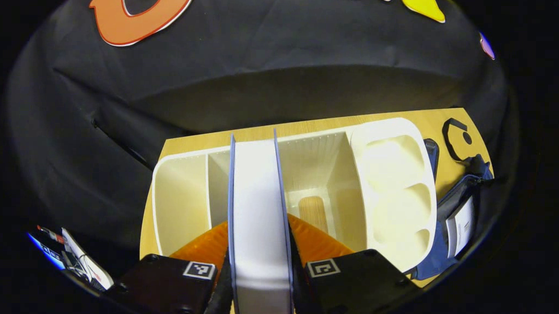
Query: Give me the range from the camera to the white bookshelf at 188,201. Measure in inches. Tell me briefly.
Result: 9.1 inches from the camera.
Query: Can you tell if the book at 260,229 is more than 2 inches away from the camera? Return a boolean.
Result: True
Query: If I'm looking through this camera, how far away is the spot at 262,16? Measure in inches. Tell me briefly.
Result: Roughly 7.8 inches.
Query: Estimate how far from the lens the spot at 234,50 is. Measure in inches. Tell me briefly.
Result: The depth is 10.1 inches.
